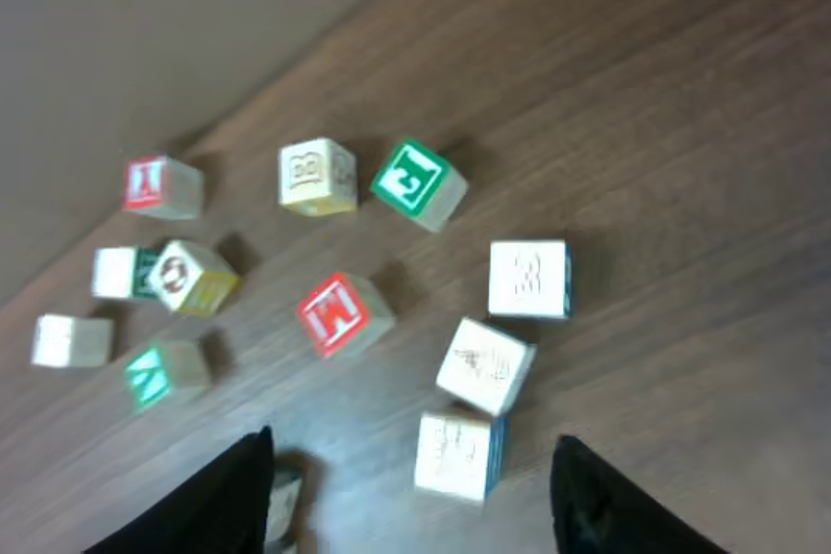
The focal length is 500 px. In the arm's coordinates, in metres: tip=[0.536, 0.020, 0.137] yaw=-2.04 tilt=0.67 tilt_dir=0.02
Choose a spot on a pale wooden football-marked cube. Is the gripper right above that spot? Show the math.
Pale wooden football-marked cube: pixel (318, 175)
Going straight down, the gripper lands at: (523, 397)
Offset right in the image ~ -0.096 m
Offset up in the image ~ 0.107 m
Image right, in the arm's axes = (cos(yaw), sin(yaw)) = (cos(-2.04), sin(-2.04)) = (-0.452, -0.892)
Image up, in the arm's axes = (-sin(yaw), cos(yaw)) = (0.892, -0.452)
Move = offset right * image right + offset up * image up = -0.096 * (-0.452, -0.892) + 0.107 * (0.892, -0.452) = (0.139, 0.037) m
Target = tip + move = (0.536, 0.020) + (0.139, 0.037) = (0.675, 0.057) m
Length of the move = sqrt(0.139**2 + 0.037**2) = 0.144 m
Lined up (within 0.02 m)? 0.144 >= 0.02, so no
